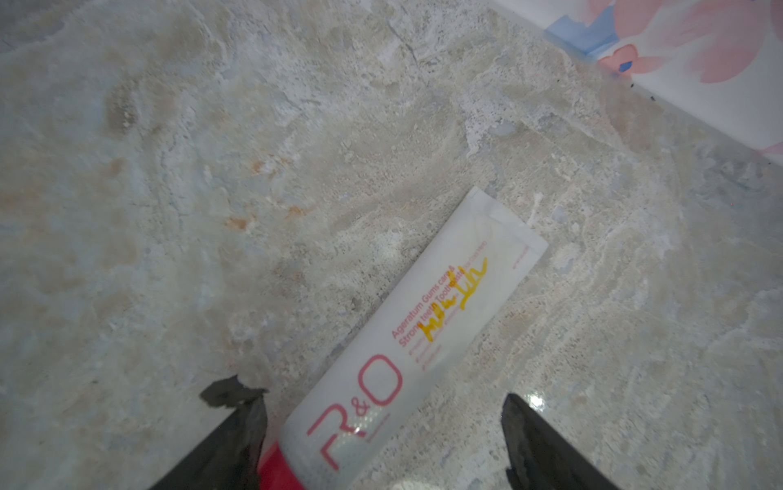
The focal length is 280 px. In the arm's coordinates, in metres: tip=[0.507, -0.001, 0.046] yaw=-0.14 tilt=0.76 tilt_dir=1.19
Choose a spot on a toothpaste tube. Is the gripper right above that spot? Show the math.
Toothpaste tube: at (414, 339)
Where the gripper would land: (377, 390)
Error right in the picture: about 0.019 m
Error up in the picture: about 0.019 m
Picture right, in the arm's axes = (cos(yaw), sin(yaw)) = (cos(-0.14), sin(-0.14)) = (0.990, -0.140)
Picture up, in the arm's axes = (-sin(yaw), cos(yaw)) = (0.140, 0.990)
Move = error right * picture right + error up * picture up = 0.019 * (0.990, -0.140) + 0.019 * (0.140, 0.990) = (0.021, 0.016) m
New position = tip + move = (0.507, -0.001) + (0.021, 0.016) = (0.528, 0.015) m
Distance to move = sqrt(0.021^2 + 0.016^2) = 0.026 m
Lined up (within 0.02 m)? 0.026 >= 0.02, so no
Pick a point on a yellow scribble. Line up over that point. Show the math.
Yellow scribble: at (458, 297)
Where the gripper would land: (377, 390)
Error right in the picture: about 0.043 m
Error up in the picture: about 0.036 m
Picture right, in the arm's axes = (cos(yaw), sin(yaw)) = (cos(-0.14), sin(-0.14)) = (0.990, -0.140)
Picture up, in the arm's axes = (-sin(yaw), cos(yaw)) = (0.140, 0.990)
Move = error right * picture right + error up * picture up = 0.043 * (0.990, -0.140) + 0.036 * (0.140, 0.990) = (0.048, 0.030) m
New position = tip + move = (0.507, -0.001) + (0.048, 0.030) = (0.555, 0.029) m
Distance to move = sqrt(0.048^2 + 0.030^2) = 0.057 m
Lined up already (within 0.02 m)? 0.057 >= 0.02, so no
